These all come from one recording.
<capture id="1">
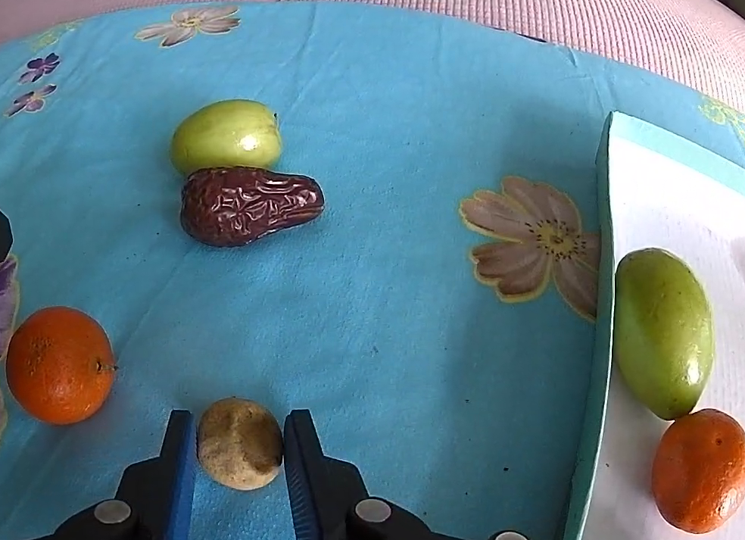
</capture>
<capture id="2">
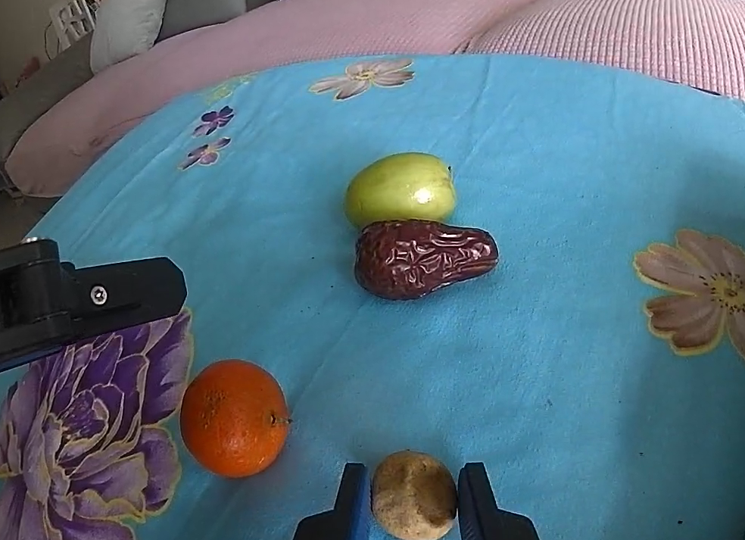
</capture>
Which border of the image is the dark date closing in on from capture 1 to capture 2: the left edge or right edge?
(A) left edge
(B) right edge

B

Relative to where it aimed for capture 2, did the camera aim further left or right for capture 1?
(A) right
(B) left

A

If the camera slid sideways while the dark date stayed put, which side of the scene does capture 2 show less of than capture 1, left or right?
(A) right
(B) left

A

